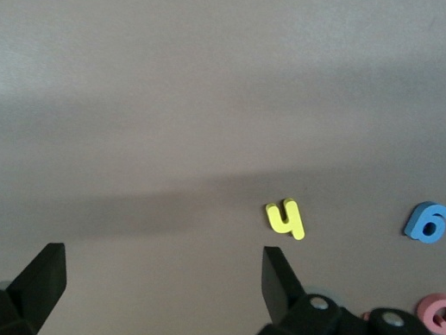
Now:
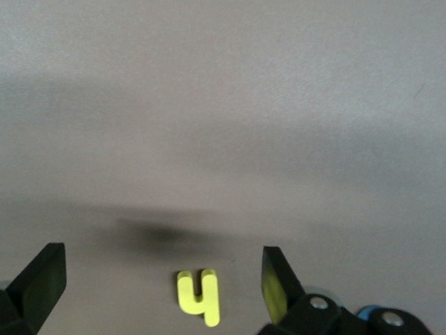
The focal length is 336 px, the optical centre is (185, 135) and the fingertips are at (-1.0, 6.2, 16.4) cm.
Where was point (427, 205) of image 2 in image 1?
out of view
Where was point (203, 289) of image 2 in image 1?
[288, 213]
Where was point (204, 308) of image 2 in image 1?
[291, 227]
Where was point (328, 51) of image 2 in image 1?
[348, 10]
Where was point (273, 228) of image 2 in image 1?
[331, 157]
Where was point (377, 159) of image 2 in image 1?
[406, 86]
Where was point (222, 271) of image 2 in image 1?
[299, 198]
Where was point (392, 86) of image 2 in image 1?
[407, 26]
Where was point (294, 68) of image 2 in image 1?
[324, 31]
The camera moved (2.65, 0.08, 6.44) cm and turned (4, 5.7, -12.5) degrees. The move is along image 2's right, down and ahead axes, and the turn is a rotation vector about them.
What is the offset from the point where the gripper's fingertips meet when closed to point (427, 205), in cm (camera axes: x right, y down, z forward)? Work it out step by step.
Same point in image 1: out of view, so can't triangulate
Estimated depth: about 20.4 cm
Right of the camera: about 14.9 cm
Down from the camera: about 4.3 cm
From the fingertips = (right, down, depth) - fingertips = (14.9, 4.3, 20.4) - (-1.0, 6.2, 16.4) = (15.9, -1.9, 4.0) cm
Between the fingers? no
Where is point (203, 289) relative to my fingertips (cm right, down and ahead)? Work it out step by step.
Same point in image 1: (288, 213)
Lens distortion: small
Corrected for the turn = (288, 213) rotated by (-4, -5.7, 12.5) degrees = (233, 253)
Disparity in y = 253 - 289 = -36 px
Pixels from centre = 253 - 135 = 118 px
Depth = (focal length * move down - pixels from centre * move ahead) / disparity = (336 * 0.08 - 118 * 6.44) / (-36) = (26.88 - 759.92) / (-36) = -733.04 / (-36) = 20.4 cm
Right of the camera = (x - centre x) * depth / focal length = (203 - 185) * 20.4 / 336 = 1.1 cm
Down from the camera = (y - centre y) * depth / focal length = (289 - 135) * 20.4 / 336 = 9.3 cm
From the fingertips = (right, down, depth) - fingertips = (1.1, 9.3, 20.4) - (-1.0, 6.2, 16.4) = (2.1, 3.1, 4.0) cm
Between the fingers? no
